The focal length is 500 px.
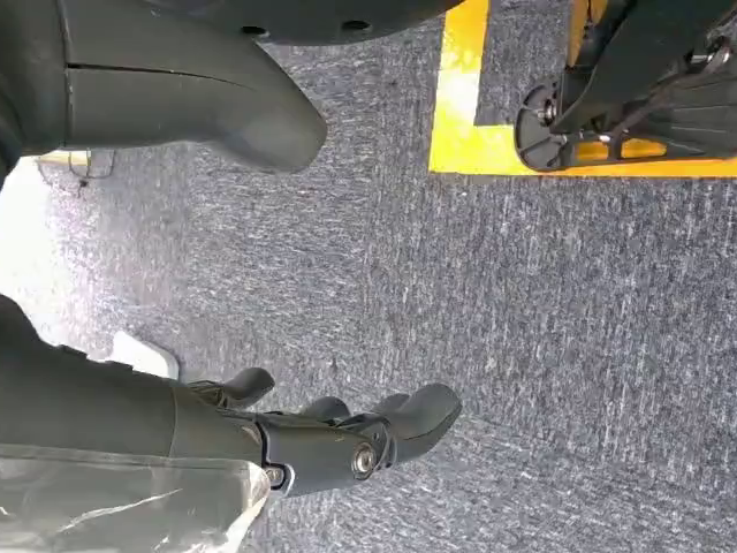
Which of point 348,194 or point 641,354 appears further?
point 348,194

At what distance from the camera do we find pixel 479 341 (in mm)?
646

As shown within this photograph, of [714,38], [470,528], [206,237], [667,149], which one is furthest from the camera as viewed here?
[206,237]

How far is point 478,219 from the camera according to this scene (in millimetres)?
644

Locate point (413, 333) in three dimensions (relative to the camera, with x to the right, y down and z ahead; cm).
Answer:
(6.2, 8.0, 70.6)

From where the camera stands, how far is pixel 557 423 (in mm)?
591

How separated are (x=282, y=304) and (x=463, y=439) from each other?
377 millimetres

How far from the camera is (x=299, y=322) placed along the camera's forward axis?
84.1 cm

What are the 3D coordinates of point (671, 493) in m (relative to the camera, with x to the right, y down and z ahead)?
(0.305, 0.220, 0.525)

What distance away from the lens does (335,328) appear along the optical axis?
79.1 cm

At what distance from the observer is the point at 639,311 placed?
1.768 ft

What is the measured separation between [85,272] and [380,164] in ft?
3.407

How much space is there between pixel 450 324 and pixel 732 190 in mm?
326

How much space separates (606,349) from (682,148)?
215mm

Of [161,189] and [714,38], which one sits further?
[161,189]

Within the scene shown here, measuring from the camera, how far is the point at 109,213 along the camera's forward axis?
1252mm

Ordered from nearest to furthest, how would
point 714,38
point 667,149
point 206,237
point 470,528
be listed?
1. point 714,38
2. point 667,149
3. point 470,528
4. point 206,237

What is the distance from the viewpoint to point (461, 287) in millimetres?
661

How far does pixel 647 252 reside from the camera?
533 millimetres

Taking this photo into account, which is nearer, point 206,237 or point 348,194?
point 348,194

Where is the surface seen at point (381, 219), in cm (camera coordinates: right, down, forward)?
(1.7, -8.3, 73.3)

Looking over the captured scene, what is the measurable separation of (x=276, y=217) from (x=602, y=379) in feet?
1.841

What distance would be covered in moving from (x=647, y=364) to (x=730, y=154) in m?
0.213
